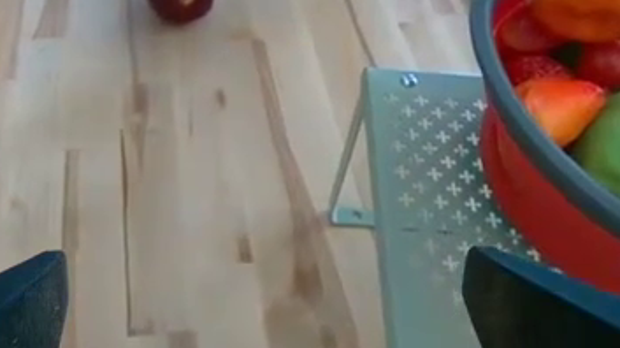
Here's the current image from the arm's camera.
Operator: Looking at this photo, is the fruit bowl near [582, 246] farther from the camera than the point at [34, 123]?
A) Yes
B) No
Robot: B
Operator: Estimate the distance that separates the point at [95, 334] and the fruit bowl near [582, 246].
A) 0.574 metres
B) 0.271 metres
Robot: B
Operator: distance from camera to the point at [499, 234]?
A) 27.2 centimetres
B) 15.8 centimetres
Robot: A
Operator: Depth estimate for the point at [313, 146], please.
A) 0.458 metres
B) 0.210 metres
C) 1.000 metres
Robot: A
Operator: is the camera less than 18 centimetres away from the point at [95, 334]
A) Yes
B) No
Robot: B
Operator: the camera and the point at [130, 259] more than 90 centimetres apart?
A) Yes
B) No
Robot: B
